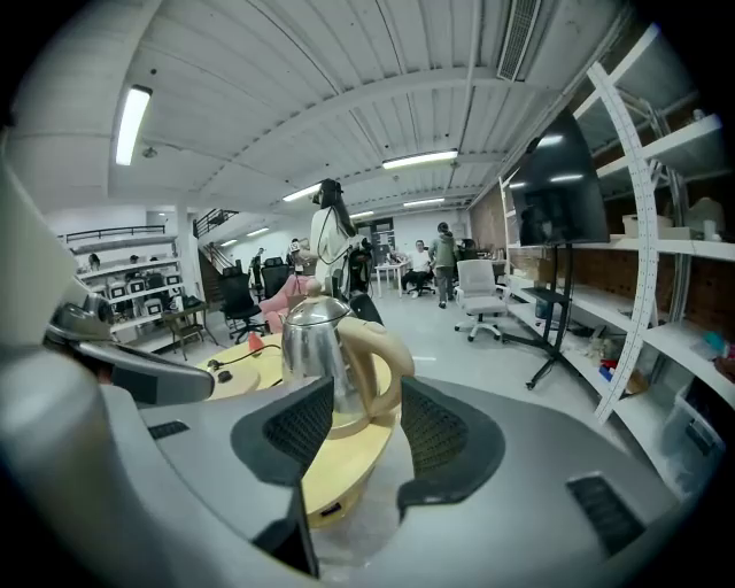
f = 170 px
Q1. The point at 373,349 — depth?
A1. About 18.5 cm.

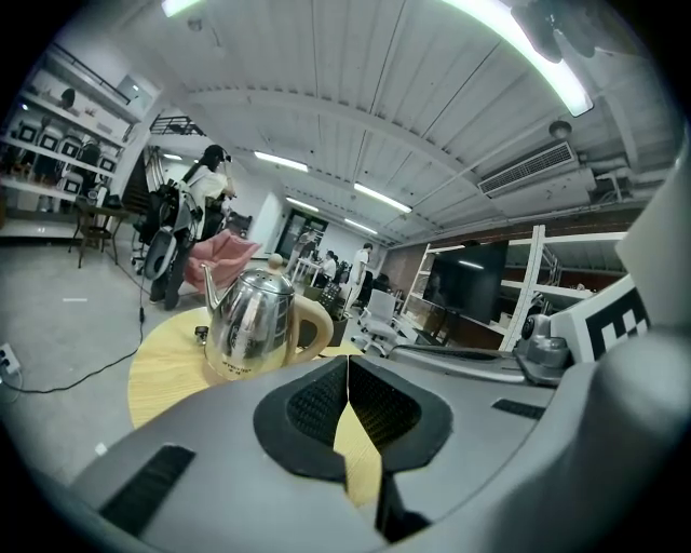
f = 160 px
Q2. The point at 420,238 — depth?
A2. About 456.6 cm.

